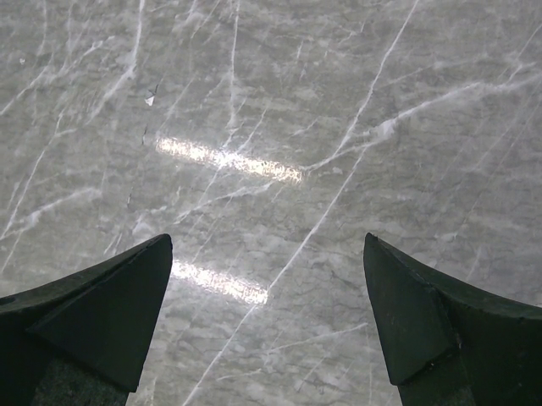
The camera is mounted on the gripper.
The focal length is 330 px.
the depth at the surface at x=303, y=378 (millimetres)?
294
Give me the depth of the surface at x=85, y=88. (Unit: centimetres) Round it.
36
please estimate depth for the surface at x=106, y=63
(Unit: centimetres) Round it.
35
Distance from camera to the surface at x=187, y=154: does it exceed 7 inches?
yep
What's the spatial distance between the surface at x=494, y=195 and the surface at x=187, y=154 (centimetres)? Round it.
27
